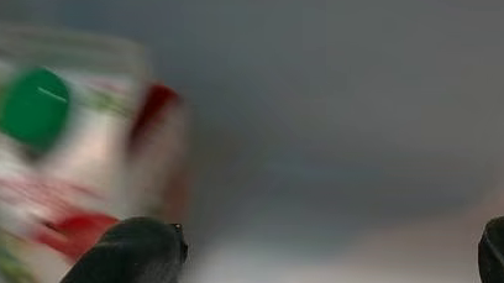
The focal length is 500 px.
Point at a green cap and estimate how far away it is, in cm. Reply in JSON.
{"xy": [35, 105], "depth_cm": 17.4}
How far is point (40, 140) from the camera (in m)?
0.173
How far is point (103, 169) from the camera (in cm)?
17.8
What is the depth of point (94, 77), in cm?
18.2
